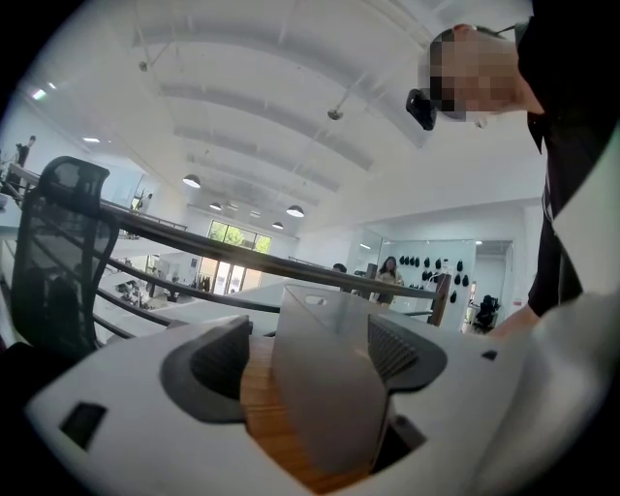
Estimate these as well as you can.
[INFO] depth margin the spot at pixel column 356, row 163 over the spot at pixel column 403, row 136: 4 ft.
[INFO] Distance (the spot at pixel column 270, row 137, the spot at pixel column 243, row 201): 12 ft.
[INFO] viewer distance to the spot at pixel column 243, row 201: 20 ft.
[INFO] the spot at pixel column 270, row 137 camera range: 10 ft.
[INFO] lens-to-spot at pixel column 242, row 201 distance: 20 ft.
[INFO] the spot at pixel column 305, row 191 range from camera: 18 ft.
